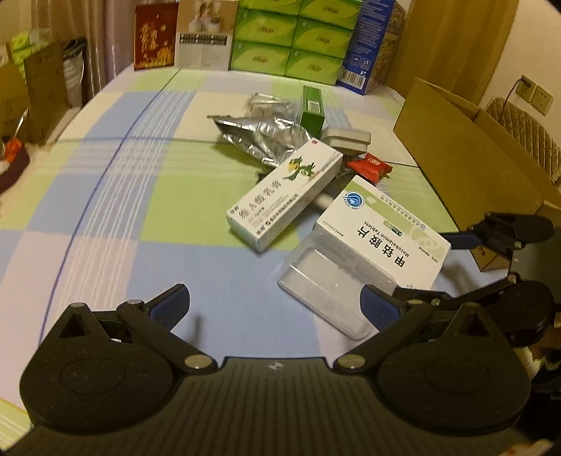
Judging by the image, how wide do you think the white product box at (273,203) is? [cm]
The white product box at (273,203): about 4.4 cm.
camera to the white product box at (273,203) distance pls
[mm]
219 mm from the camera.
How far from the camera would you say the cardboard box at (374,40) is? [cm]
Close to 47.0 cm.
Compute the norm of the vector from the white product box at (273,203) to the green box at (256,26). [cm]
Roughly 46.8 cm in a straight line.
